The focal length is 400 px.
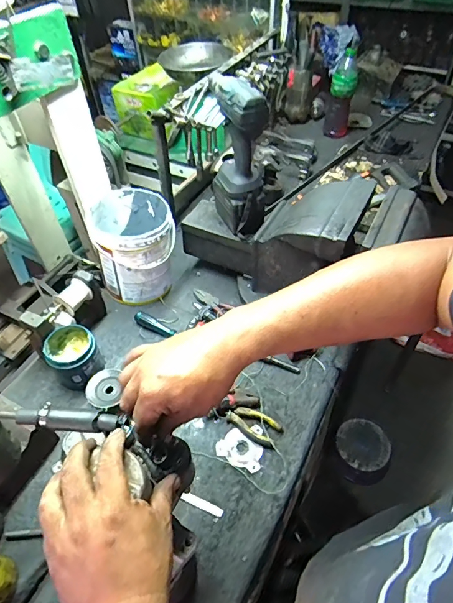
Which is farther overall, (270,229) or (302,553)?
(302,553)

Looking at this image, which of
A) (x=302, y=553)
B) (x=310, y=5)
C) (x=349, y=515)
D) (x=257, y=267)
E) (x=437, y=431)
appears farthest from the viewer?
(x=310, y=5)

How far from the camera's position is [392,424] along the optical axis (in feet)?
5.31

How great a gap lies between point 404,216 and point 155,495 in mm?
627

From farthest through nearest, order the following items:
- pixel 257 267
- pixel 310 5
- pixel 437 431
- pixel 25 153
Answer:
pixel 310 5, pixel 437 431, pixel 25 153, pixel 257 267

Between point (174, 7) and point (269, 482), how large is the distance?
162.8 centimetres

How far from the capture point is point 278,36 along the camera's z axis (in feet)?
4.06

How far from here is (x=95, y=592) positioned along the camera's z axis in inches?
12.16

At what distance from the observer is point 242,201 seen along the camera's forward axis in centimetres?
80.8

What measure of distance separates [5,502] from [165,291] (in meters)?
0.50

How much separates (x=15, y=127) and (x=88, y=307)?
0.53m

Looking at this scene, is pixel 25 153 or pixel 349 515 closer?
pixel 25 153

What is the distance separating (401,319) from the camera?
0.39 metres

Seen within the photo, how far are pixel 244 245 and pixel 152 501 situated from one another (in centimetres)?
57.9

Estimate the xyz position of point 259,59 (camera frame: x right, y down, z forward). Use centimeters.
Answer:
(9.2, -68.0, 112.1)

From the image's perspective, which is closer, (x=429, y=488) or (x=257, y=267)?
(x=257, y=267)

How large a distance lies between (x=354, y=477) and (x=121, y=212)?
1.21m

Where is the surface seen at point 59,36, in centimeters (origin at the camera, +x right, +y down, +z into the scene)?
(-30.9, -49.1, 73.7)

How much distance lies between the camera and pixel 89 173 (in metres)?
0.91

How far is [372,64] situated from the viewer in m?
1.58

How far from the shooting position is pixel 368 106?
1.63 m

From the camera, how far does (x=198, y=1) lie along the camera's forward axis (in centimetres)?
144.2

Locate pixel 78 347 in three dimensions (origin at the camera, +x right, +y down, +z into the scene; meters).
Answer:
(-0.297, 0.093, 0.801)
